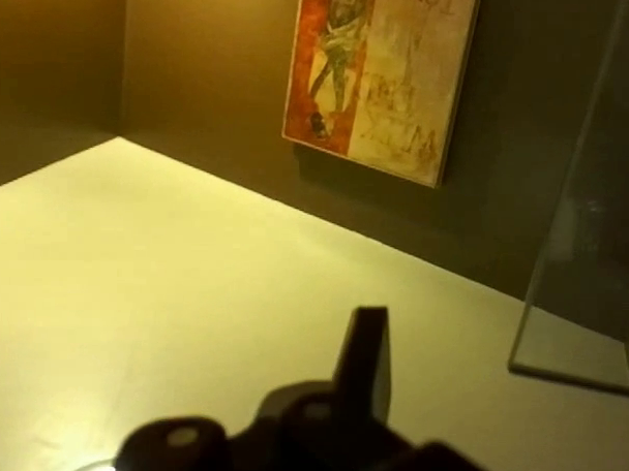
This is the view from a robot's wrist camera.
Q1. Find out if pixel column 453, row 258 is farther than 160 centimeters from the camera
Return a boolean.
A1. True

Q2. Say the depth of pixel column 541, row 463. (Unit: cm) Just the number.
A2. 154.2

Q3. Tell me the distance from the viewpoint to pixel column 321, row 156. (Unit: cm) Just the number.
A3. 233.6

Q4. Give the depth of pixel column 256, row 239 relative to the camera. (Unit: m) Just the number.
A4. 2.224

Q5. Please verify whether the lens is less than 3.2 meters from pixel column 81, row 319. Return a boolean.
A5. True

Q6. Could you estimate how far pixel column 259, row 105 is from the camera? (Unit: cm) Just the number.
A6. 240.8

